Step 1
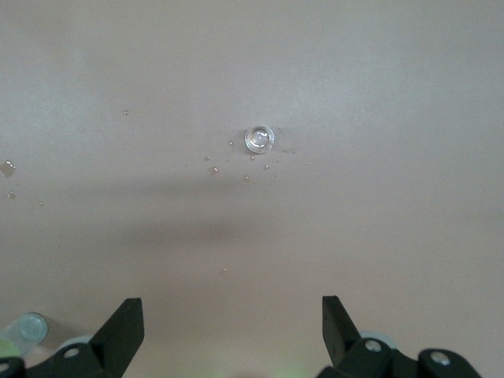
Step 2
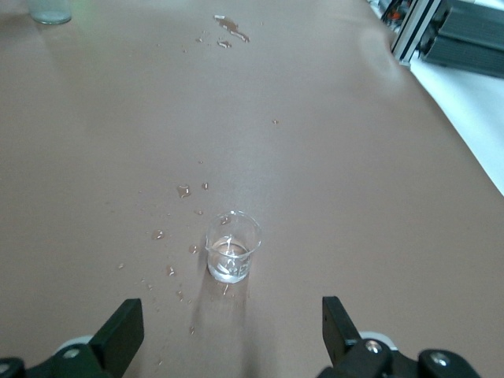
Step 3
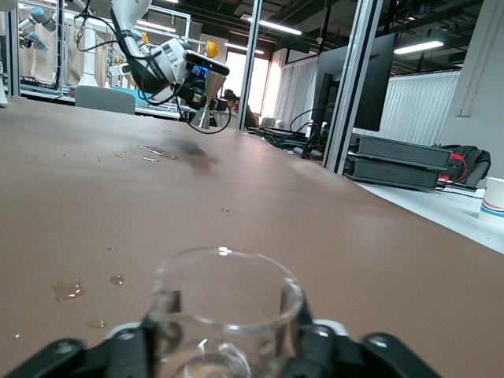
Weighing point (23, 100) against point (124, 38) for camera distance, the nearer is point (124, 38).
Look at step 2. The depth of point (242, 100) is 0.523m.
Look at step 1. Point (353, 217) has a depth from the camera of 0.627m.
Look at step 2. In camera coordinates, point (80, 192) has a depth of 0.352m.
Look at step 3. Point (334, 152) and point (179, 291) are 0.600m apart.
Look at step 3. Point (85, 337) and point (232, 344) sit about 0.073m from each other.
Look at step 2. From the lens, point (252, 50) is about 0.655m away.
